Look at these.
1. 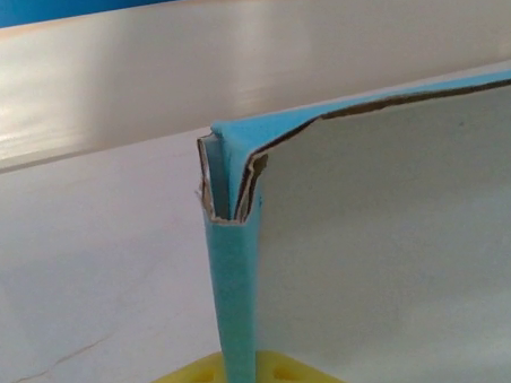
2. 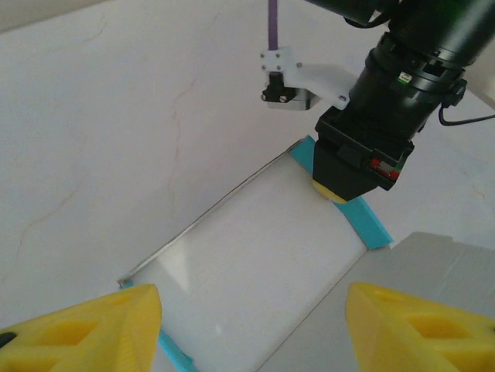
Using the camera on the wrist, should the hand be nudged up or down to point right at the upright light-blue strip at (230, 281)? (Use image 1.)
up
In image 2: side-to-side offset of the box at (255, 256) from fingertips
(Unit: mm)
4 to the right
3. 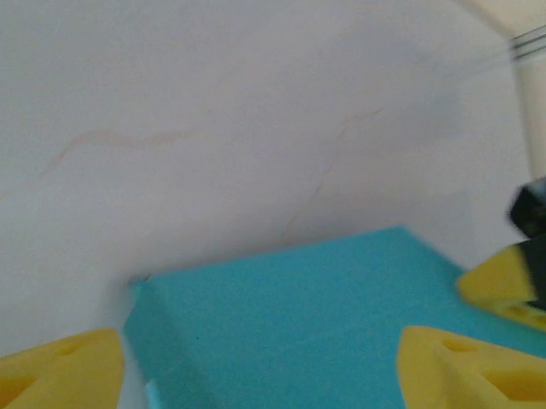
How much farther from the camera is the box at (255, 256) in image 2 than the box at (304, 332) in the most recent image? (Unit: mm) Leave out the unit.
97
